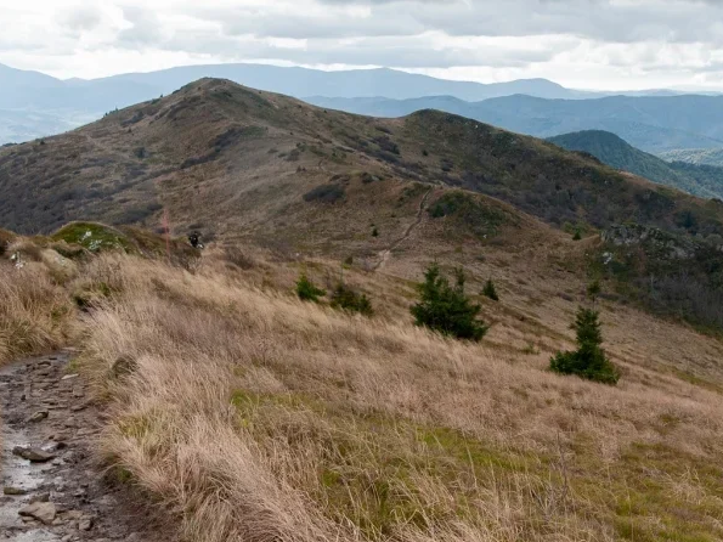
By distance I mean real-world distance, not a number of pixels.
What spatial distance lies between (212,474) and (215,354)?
4.90 metres

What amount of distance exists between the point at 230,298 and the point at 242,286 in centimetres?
451

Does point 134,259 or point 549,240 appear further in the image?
point 549,240

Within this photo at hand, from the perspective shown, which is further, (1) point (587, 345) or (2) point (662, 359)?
(2) point (662, 359)

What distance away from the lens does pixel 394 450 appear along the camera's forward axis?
6.97 meters

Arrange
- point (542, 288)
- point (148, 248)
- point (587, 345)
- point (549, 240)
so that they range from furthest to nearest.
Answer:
point (549, 240) → point (542, 288) → point (148, 248) → point (587, 345)

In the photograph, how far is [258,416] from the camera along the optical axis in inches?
298

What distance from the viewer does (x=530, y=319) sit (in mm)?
44087

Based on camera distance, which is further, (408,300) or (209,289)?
(408,300)

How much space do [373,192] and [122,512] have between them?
240ft

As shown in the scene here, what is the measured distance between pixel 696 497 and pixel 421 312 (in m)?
16.0

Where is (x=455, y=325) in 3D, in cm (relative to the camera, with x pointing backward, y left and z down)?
(-2336, -330, 190)

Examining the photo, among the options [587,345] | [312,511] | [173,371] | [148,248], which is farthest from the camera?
[148,248]

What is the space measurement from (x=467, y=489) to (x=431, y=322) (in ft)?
56.6

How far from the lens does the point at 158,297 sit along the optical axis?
15557mm

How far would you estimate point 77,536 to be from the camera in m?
5.94

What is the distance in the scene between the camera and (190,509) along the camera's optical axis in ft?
19.0

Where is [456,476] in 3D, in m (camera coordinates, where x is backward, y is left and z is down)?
(-6.43, -0.93, 2.00)

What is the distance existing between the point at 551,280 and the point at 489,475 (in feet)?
185

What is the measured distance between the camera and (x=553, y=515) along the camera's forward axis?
5438 mm

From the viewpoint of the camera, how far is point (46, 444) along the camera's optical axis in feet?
26.3

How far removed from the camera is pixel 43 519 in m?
6.19

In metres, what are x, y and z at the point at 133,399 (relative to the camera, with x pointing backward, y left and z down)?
(-8.16, 2.59, 1.50)
